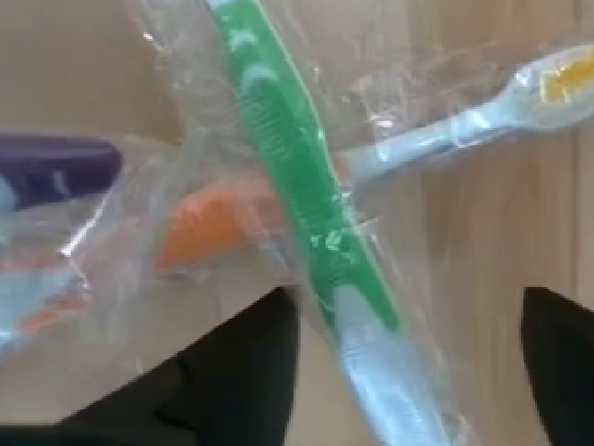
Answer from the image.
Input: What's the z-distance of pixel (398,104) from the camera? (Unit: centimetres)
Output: I'd estimate 10.9 centimetres.
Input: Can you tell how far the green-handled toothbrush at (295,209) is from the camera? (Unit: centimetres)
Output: About 9.4 centimetres.
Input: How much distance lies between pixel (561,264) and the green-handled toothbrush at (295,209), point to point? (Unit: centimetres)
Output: Just about 6.8 centimetres.
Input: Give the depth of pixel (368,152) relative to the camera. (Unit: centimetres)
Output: Roughly 11.1 centimetres.
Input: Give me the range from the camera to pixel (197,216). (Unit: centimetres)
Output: Around 10.2 centimetres.
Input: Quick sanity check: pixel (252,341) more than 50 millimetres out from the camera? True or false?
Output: True
